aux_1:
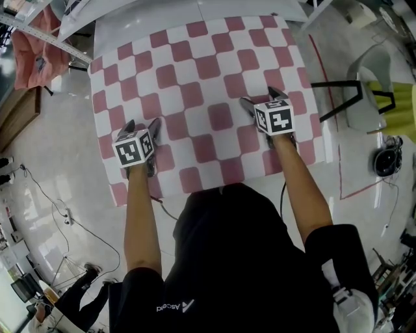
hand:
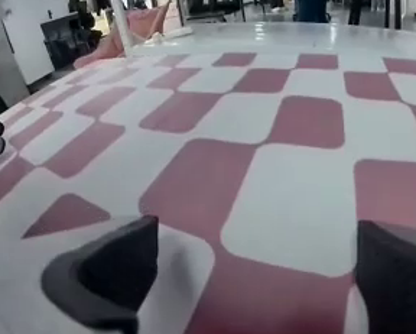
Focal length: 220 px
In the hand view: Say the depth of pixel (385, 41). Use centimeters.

69 centimeters

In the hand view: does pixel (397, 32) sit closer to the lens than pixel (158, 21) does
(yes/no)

yes

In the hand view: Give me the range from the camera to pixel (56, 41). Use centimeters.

295 centimeters

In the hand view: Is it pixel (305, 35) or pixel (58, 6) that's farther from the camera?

pixel (58, 6)

